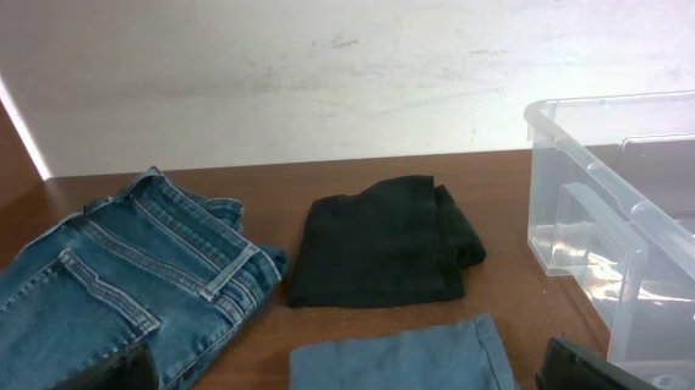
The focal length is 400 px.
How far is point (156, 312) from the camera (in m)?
0.307
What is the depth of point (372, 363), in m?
0.255
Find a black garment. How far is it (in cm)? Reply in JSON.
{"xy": [390, 240], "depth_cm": 40.1}
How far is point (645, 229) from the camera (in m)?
0.205
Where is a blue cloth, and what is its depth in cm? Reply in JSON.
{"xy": [420, 384], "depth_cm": 23.7}
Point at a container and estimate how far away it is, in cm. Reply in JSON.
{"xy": [635, 213], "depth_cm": 21.4}
